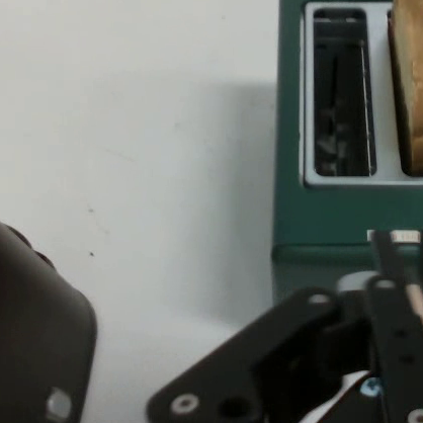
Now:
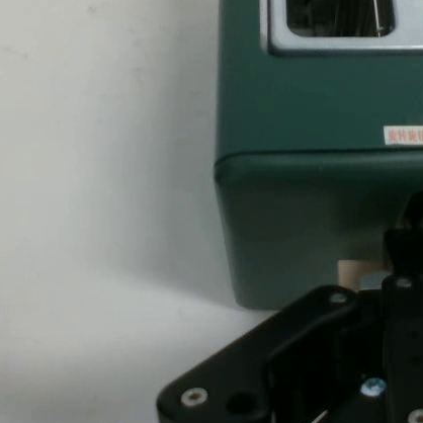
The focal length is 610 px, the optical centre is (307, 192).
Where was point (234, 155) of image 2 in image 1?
[283, 245]
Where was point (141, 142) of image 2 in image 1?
[211, 222]
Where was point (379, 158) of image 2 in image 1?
[364, 249]
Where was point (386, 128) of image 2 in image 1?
[368, 231]
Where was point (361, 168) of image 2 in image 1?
[354, 254]
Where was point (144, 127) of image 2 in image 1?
[213, 211]
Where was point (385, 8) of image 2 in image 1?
[373, 155]
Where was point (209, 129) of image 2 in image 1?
[259, 213]
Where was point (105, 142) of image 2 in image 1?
[186, 222]
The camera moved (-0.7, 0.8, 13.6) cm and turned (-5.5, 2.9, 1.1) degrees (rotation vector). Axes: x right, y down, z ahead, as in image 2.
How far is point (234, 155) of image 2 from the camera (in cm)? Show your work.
Match in image 1: (283, 245)
Lens distortion: small
Corrected for the turn = (283, 245) rotated by (5.5, -2.9, -1.1) degrees = (253, 187)
Shift in y = 187 - 155 = 32 px
Pixels from centre = 187 - 192 = -5 px
Depth = (focal length * move down - pixels from centre * move ahead) / shift = (610 * 0.8 - (-5) * 13.6) / 32 = (488 - (-68)) / 32 = 556 / 32 = 17.4 cm
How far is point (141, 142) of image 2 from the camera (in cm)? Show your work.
Match in image 1: (211, 222)
Lens distortion: small
Corrected for the turn = (211, 222) rotated by (5.5, -2.9, -1.1) degrees = (179, 166)
Shift in x = 179 - 141 = 38 px
Pixels from centre = 179 - 307 = -128 px
Depth = (focal length * move right - pixels from centre * move ahead) / shift = (610 * (-0.7) - (-128) * 13.6) / 38 = (-427 - (-1740.8)) / 38 = 1313.8 / 38 = 34.6 cm
